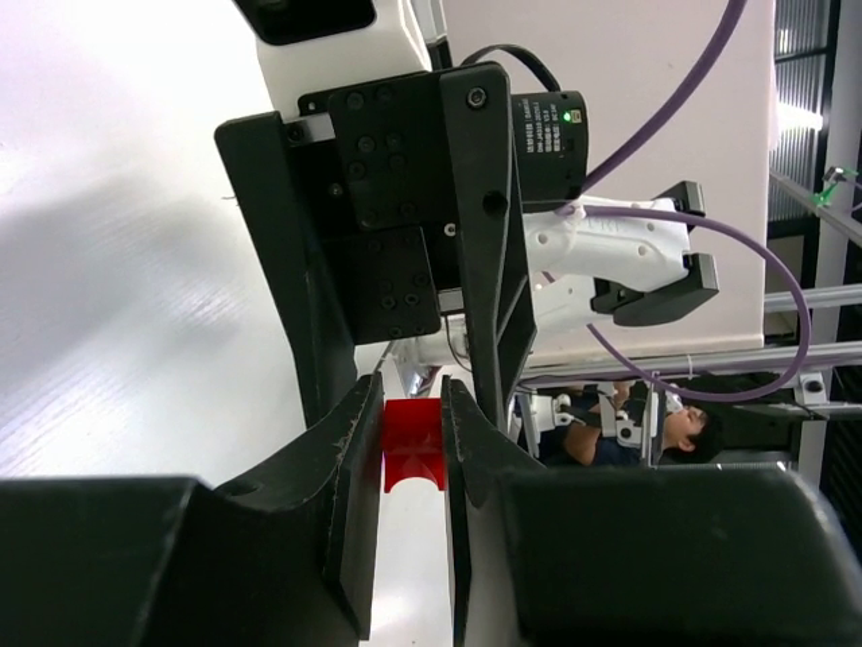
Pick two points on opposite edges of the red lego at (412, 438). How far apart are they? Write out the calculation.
Real size ≈ 2.1 cm
Endpoints: (410, 399), (414, 477)
Apparent size = √((414 − 410)² + (477 − 399)²) = 78 px
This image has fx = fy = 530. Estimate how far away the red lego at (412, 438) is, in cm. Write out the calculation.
Distance = focal length × real size ÷ apparent size = 530 × 2.1 ÷ 78 = 14.3 cm
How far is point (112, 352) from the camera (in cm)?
29.1
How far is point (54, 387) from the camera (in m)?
0.257
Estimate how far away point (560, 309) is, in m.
0.577
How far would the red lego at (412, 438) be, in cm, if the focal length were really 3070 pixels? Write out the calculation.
Distance = focal length × real size ÷ apparent size = 3070 × 2.1 ÷ 78 = 82.7 cm
